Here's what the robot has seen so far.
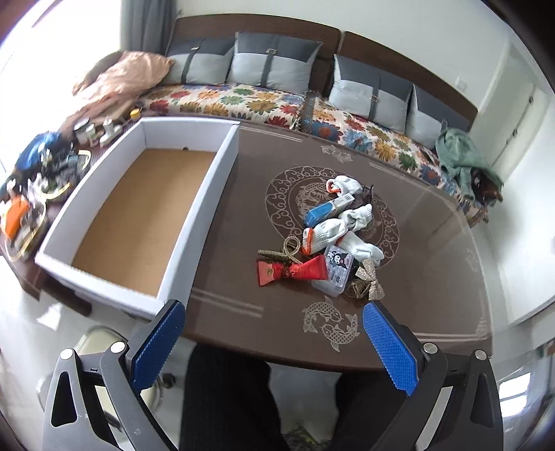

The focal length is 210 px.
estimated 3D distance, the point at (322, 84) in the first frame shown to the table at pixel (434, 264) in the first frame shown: 1358 mm
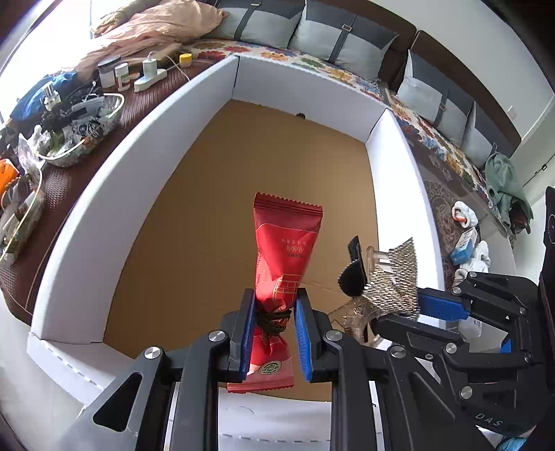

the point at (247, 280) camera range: 215 mm
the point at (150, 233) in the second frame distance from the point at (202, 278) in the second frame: 79 mm
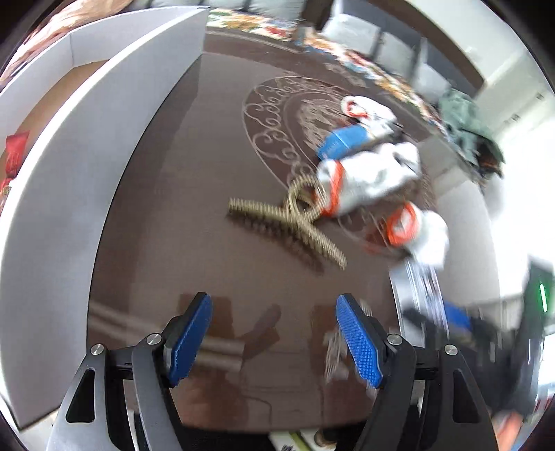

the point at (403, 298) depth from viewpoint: 183 mm
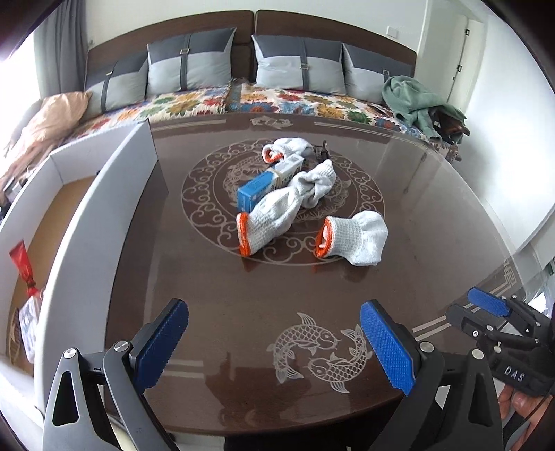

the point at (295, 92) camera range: 990 mm
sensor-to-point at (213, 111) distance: 779 mm
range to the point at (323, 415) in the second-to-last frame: 143 mm
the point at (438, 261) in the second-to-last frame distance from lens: 199 mm
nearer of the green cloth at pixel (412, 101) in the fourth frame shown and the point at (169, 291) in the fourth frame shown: the point at (169, 291) in the fourth frame shown
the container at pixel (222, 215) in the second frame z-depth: 239 mm
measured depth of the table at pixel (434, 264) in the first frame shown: 476 mm
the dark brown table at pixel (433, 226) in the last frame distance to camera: 338 mm
